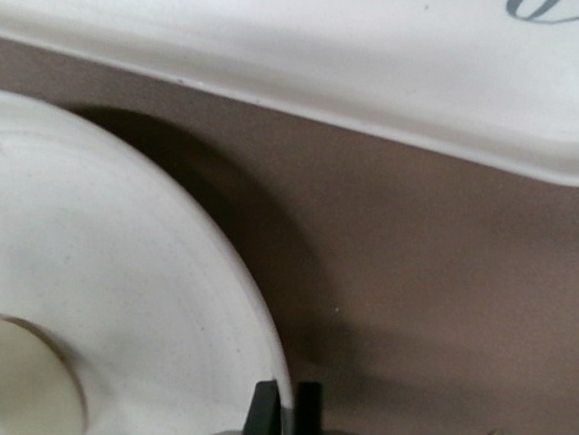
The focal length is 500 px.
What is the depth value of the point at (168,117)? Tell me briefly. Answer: 15.9 cm.
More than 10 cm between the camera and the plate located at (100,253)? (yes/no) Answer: yes
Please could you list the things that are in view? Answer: Round whitish item with a pale round piece, white tray-like item, brown surface, dark gripper tips.
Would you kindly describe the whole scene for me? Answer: A round, whitish item with a pale, round piece near its middle is on the left, casting a dark shadow on a brown surface. Along the top is part of a white, tray-like item with a rounded corner and some dark, curly marking. The dark tips of a gripper show at the bottom edge.
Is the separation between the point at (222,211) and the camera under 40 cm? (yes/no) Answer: yes
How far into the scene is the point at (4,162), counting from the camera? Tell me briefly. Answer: 17.2 cm or so.
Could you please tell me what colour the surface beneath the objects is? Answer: The surface is brown.
